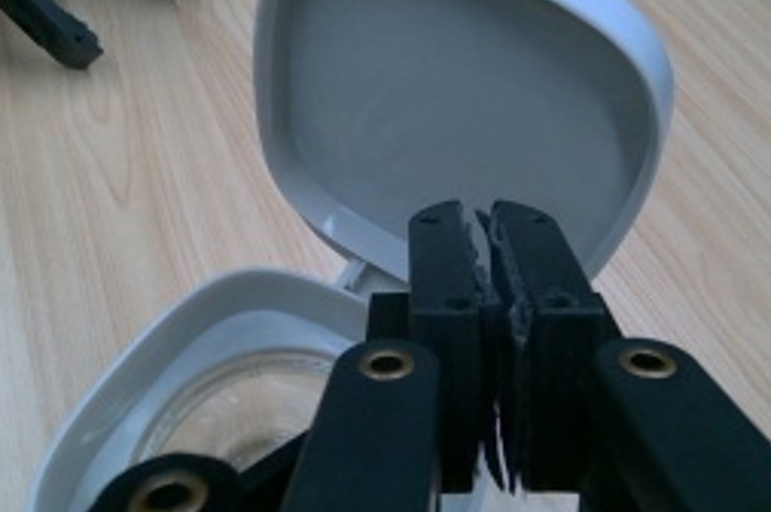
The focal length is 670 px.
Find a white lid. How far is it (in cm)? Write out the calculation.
Pixel: (461, 68)
Endpoints: (256, 27), (649, 184)
Size in the image = sqrt((649 - 256)^2 + (184 - 27)^2) = 423 px
Physical size: about 7.6 cm
Distance from the camera = focal length * physical size / size in the image = 670 * 7.6 / 423 = 12.0 cm
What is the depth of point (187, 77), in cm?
32.4
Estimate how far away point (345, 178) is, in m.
0.15
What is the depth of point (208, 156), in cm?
29.6
